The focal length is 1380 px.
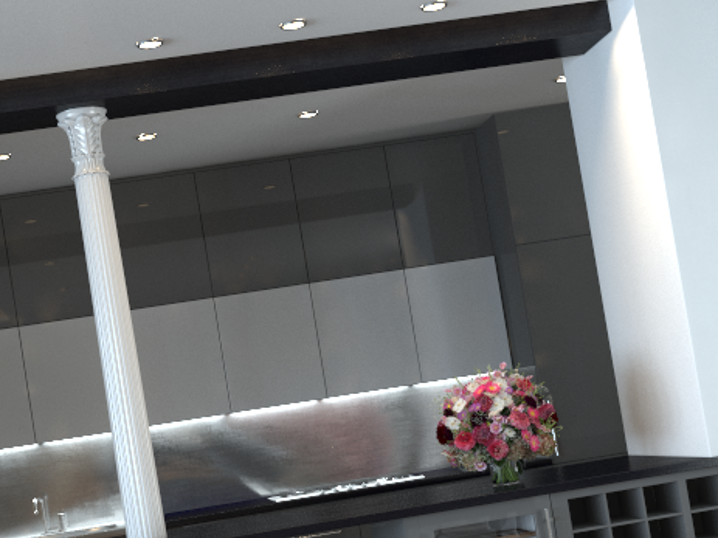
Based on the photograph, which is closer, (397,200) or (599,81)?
(599,81)

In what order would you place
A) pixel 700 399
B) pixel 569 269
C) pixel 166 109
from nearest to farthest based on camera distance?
pixel 700 399
pixel 166 109
pixel 569 269

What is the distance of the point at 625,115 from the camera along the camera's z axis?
21.1 feet

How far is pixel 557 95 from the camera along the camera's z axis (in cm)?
824

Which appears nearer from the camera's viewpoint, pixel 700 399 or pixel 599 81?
pixel 700 399

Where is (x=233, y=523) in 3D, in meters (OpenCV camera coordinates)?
(-0.59, 1.19, 6.38)

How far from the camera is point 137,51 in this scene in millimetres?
5782

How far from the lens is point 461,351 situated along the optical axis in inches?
339

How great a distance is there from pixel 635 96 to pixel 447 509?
203 cm

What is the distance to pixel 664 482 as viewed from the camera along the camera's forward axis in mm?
5988

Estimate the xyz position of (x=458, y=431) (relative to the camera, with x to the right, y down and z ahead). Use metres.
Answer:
(0.46, 0.75, 6.35)

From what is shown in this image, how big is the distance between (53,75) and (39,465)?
10.8 feet

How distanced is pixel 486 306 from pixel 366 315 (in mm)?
755

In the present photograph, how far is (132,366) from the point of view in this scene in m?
6.05

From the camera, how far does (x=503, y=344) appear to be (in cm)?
866

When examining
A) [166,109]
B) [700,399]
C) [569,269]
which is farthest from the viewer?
[569,269]

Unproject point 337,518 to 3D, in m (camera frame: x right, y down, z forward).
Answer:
(-0.09, 1.05, 5.73)

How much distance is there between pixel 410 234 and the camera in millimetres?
8656

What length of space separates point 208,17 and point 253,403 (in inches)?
134

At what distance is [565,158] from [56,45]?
383 centimetres

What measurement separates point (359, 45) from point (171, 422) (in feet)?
9.91

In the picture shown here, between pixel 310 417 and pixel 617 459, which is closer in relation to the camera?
pixel 617 459

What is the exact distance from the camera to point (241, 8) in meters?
5.45
